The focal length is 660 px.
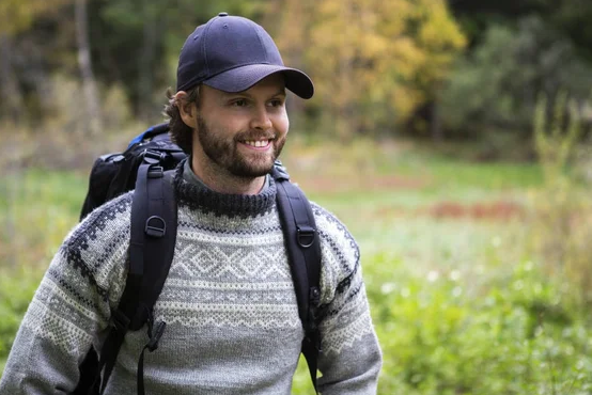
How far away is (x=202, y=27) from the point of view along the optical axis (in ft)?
7.06

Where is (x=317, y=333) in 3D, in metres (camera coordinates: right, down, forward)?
(0.08, 0.47, 2.29)

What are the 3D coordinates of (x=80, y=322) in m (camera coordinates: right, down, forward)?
(-0.64, 0.38, 1.97)

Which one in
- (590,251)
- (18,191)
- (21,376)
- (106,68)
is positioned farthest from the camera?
(106,68)

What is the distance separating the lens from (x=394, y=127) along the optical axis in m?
30.4

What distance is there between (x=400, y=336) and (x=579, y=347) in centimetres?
136

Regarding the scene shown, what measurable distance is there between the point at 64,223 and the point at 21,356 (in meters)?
5.31

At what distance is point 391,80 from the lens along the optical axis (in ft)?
81.8

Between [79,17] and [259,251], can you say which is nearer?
[259,251]

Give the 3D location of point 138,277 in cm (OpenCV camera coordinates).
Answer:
(-47, 24, 196)

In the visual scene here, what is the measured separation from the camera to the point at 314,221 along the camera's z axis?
86.1 inches

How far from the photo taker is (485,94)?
25837mm

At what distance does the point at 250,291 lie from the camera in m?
2.09

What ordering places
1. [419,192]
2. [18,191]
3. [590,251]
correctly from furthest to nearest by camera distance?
1. [419,192]
2. [18,191]
3. [590,251]

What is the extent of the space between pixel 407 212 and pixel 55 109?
39.1 ft

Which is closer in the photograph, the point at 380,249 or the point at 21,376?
the point at 21,376

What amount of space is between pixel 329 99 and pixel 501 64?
6.87 m

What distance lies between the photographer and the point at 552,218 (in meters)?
7.34

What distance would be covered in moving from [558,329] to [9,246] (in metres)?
7.66

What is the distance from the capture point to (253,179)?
2166 mm

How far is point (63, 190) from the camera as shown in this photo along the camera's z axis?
14.9 metres

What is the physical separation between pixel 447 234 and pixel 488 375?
289 inches

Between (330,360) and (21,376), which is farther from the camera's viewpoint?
(330,360)
